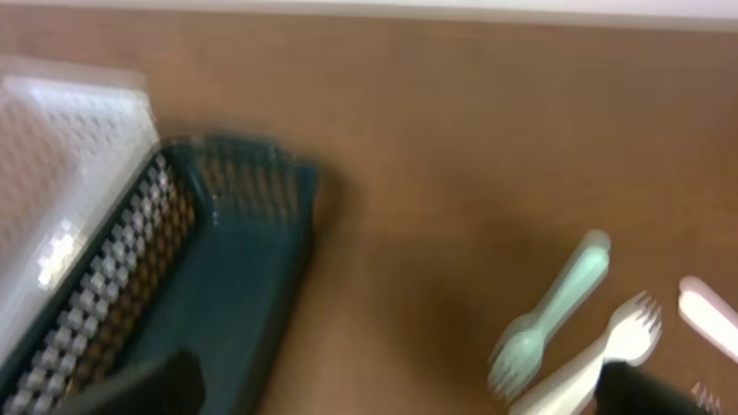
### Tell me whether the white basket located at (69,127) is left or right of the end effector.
left

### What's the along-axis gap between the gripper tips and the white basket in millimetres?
283 mm

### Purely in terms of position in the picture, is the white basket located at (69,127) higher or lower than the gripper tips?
higher

